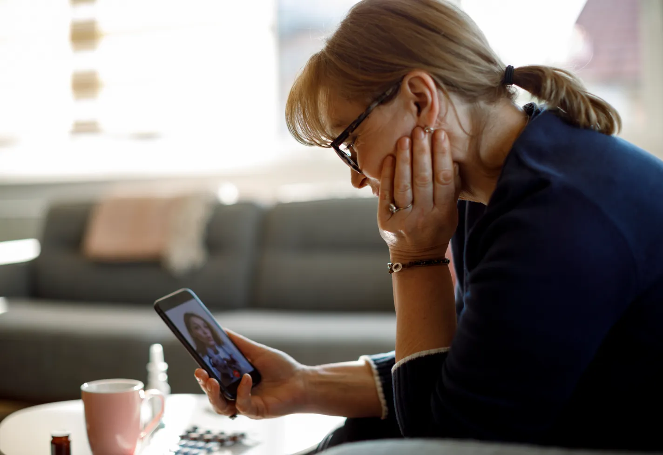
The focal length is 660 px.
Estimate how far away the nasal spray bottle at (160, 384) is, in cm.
128.6
